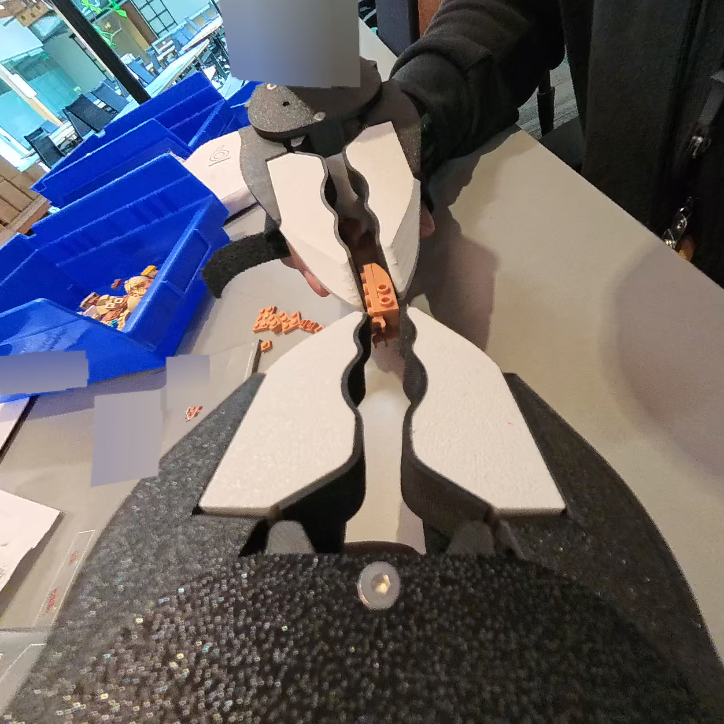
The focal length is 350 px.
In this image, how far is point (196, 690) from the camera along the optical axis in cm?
4.4

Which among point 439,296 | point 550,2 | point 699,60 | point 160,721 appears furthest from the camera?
point 550,2

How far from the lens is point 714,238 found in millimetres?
158

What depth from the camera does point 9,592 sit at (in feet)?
0.857

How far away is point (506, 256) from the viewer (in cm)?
22.4

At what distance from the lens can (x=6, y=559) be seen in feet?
0.902

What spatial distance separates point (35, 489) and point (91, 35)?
1442mm

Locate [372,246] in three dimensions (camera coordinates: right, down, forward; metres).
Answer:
(0.007, -0.075, 0.221)

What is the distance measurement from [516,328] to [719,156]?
0.111 m

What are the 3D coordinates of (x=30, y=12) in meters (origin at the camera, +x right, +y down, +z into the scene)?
(-4.274, -4.549, 4.644)

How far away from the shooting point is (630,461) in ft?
0.451

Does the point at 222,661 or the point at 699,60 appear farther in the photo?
the point at 699,60

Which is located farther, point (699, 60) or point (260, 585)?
point (699, 60)

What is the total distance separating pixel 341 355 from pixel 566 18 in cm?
30.3

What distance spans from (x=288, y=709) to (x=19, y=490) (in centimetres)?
40.8

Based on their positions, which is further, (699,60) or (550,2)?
(550,2)

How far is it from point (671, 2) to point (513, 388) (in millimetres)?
188

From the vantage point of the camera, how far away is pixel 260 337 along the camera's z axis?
0.972 ft

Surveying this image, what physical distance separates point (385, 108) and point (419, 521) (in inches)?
7.93

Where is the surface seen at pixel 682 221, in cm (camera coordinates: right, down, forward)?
(16.9, -7.5, 17.1)

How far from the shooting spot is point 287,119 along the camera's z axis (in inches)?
6.91

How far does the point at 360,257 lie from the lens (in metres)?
0.226

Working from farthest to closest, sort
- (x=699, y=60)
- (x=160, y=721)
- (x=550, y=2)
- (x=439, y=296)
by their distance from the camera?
(x=550, y=2) > (x=439, y=296) > (x=699, y=60) > (x=160, y=721)
